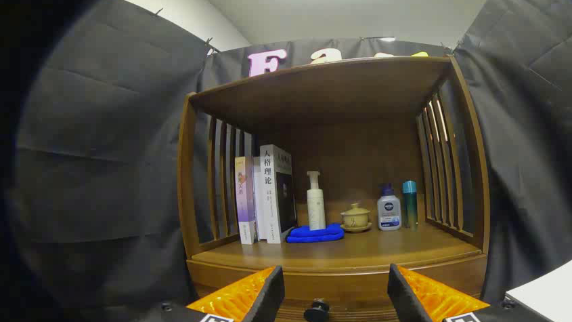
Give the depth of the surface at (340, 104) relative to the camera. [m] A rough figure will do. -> roughly 0.52 m
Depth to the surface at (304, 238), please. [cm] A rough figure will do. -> roughly 47 cm
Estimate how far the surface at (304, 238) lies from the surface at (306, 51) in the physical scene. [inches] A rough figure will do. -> roughly 54 in
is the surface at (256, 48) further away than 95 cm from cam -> yep
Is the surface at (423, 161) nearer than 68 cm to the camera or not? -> yep
